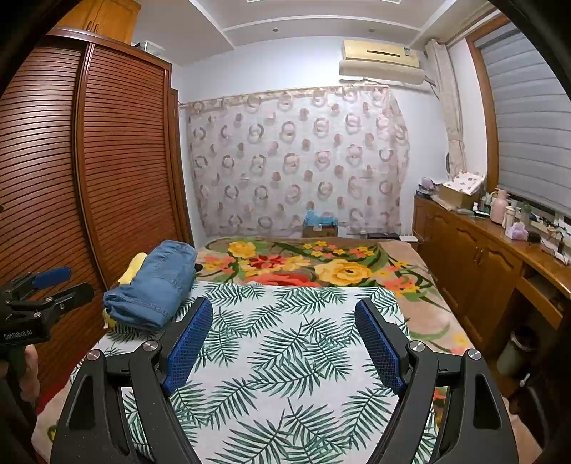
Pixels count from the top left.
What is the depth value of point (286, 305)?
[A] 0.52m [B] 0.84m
[A] 0.52m
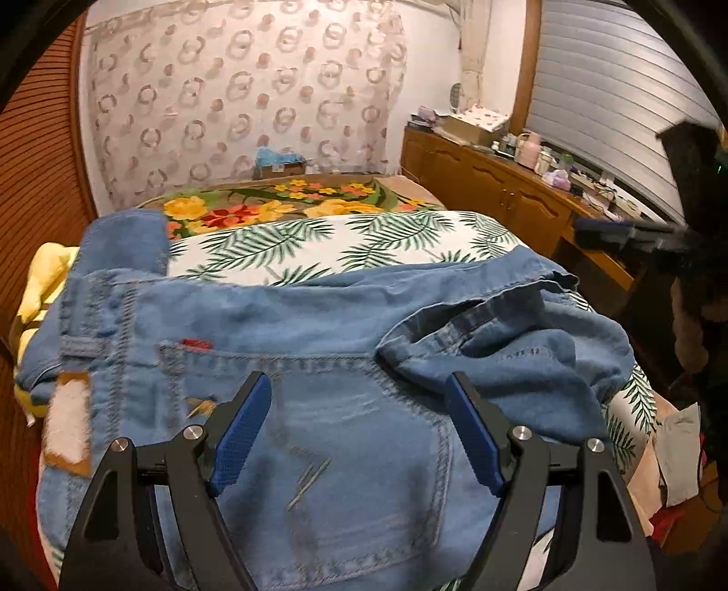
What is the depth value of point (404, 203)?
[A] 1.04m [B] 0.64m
[A] 1.04m
